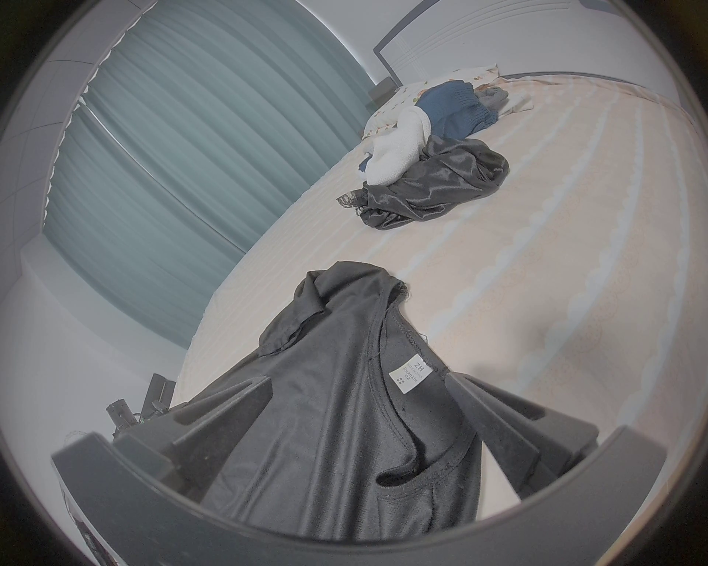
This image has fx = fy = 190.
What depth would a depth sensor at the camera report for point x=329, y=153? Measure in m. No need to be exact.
About 1.29 m.
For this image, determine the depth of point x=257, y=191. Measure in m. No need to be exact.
It's roughly 1.29 m from the lens.
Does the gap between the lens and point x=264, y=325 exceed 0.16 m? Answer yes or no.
yes
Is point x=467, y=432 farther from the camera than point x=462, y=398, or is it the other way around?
Point x=467, y=432 lies farther out.
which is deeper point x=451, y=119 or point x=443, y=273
Point x=451, y=119 is further away.
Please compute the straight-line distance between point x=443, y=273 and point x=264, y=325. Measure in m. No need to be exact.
Roughly 0.35 m in a straight line.
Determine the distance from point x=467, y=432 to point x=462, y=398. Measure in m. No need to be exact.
Around 0.05 m.
